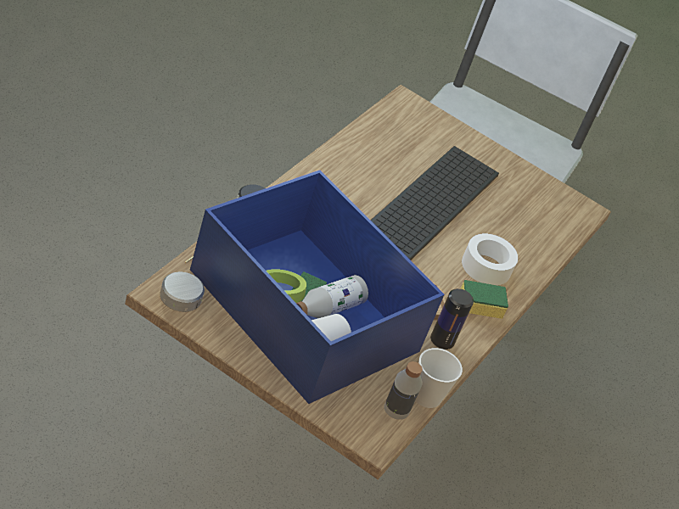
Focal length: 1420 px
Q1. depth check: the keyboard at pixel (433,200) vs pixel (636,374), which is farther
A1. Pixel (636,374).

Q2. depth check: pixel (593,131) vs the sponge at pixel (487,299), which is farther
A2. Pixel (593,131).

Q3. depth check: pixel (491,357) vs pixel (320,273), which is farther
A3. Pixel (491,357).

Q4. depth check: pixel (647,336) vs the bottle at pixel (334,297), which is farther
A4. Pixel (647,336).

